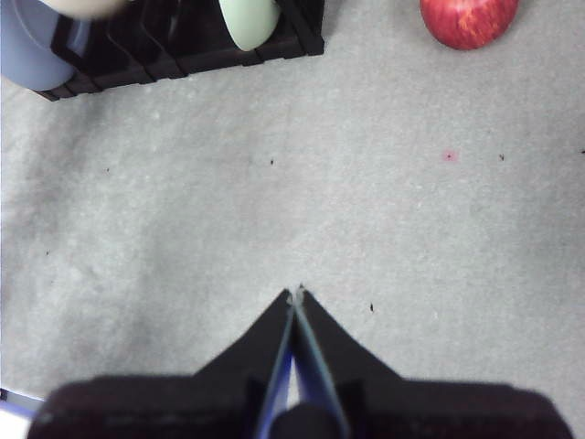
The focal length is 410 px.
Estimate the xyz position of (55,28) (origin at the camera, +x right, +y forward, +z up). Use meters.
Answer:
(-0.279, 0.471, 0.216)

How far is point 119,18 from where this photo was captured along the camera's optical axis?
0.439 meters

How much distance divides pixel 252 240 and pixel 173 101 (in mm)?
206

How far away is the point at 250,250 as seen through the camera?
0.379 meters

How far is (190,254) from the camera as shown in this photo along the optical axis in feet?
1.330

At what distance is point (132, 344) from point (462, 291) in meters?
0.310

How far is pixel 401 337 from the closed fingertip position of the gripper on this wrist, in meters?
0.199

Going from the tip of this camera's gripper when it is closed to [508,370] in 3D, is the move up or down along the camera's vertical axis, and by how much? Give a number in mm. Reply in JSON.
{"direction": "down", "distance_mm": 75}

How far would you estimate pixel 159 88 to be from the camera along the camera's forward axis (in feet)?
1.604

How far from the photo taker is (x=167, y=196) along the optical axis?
0.438 meters

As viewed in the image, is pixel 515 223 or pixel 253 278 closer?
pixel 515 223

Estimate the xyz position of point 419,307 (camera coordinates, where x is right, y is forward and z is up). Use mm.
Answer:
(89, 307, -67)

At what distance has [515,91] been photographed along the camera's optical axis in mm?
320

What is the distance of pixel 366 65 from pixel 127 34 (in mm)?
268

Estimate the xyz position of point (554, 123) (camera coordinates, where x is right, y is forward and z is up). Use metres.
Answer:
(0.186, 0.303, 0.070)

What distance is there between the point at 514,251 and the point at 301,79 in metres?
0.248

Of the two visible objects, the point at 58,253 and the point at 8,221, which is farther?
the point at 8,221

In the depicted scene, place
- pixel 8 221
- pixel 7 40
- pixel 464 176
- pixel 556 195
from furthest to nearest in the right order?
pixel 8 221
pixel 7 40
pixel 464 176
pixel 556 195

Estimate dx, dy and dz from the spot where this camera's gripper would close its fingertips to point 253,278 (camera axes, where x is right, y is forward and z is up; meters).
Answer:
(-0.042, 0.236, -0.028)

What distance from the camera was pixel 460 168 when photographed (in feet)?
1.057

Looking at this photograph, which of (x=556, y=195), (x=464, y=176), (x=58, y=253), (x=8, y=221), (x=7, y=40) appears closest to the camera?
(x=556, y=195)

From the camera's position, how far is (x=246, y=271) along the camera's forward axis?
0.375 meters

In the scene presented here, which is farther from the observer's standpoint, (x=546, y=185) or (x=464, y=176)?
(x=464, y=176)

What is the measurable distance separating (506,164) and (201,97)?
1.037 feet

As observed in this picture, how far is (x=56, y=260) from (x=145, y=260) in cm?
13.6

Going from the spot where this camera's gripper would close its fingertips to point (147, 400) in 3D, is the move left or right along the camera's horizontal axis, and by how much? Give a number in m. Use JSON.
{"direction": "left", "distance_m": 0.020}

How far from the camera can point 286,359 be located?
10.2cm
